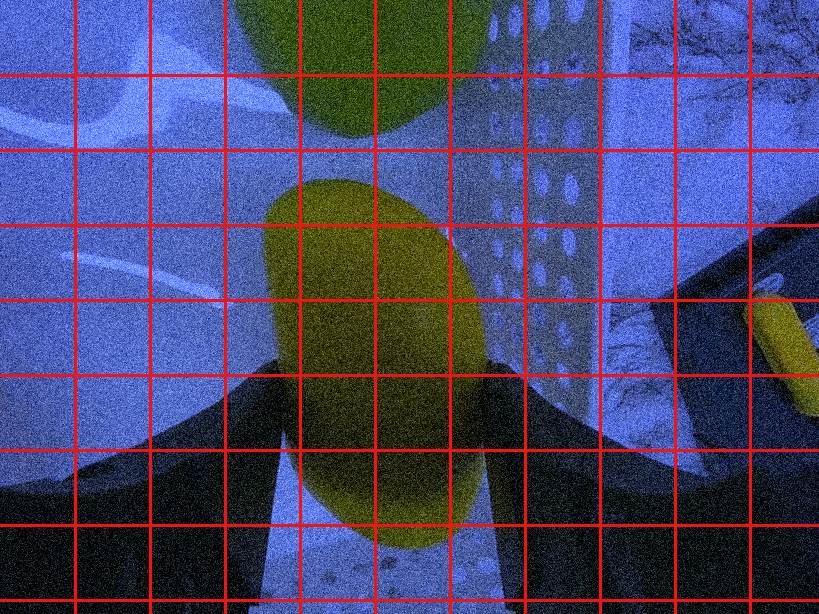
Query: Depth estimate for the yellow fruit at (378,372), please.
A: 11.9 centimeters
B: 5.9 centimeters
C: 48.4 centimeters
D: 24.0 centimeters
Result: A
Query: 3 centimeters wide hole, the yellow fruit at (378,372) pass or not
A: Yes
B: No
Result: B
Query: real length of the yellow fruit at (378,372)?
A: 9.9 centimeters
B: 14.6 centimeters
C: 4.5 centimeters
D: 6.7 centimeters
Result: A
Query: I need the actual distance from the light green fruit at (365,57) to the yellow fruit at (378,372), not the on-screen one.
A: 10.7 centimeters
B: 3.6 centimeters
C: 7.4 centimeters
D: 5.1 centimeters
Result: C
